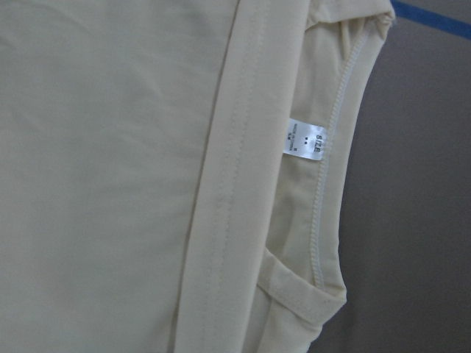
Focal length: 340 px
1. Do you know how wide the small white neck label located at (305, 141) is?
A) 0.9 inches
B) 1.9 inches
A
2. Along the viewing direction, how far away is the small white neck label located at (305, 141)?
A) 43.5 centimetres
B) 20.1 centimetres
B
